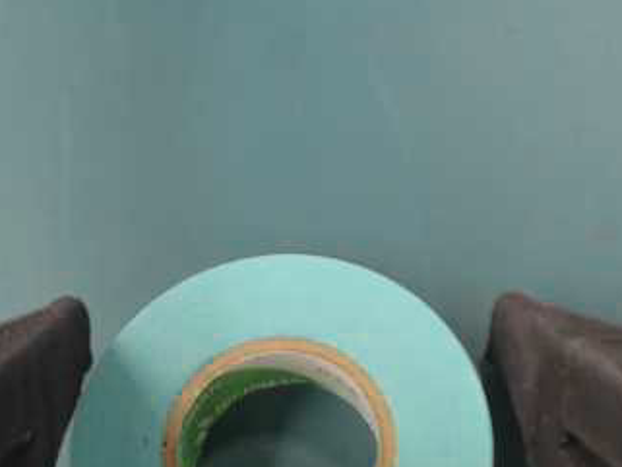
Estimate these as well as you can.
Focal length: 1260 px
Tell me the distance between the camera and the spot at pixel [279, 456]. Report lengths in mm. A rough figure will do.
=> Roughly 167 mm
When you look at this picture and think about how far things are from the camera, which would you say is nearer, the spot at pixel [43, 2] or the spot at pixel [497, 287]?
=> The spot at pixel [497, 287]
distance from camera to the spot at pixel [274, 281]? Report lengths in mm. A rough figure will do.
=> Roughly 164 mm
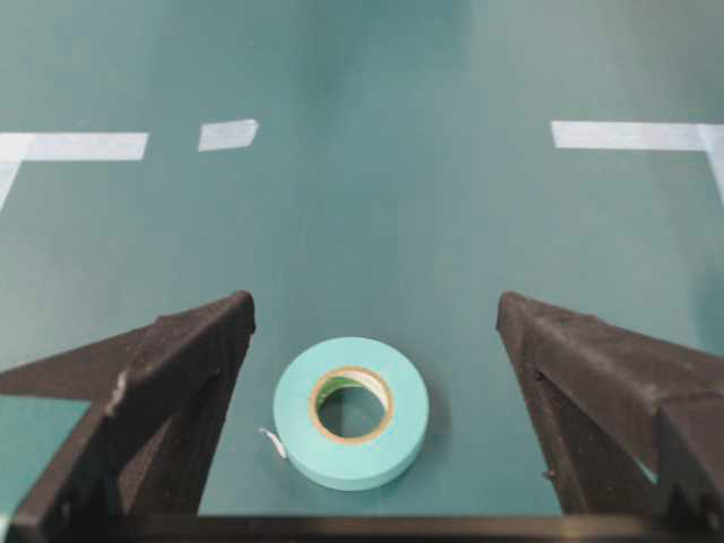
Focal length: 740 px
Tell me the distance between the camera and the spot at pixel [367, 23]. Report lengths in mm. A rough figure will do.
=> Roughly 400 mm
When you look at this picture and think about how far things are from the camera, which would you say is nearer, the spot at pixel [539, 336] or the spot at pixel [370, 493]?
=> The spot at pixel [539, 336]
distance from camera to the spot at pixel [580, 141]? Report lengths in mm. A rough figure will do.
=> Roughly 344 mm
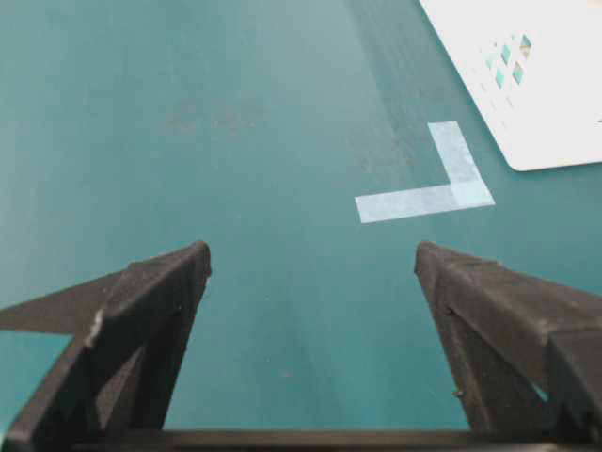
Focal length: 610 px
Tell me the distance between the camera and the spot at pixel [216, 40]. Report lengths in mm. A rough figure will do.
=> Roughly 402 mm
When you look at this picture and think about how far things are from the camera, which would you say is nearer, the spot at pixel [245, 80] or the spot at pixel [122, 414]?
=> The spot at pixel [122, 414]
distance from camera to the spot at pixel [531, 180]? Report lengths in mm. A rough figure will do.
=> Roughly 335 mm
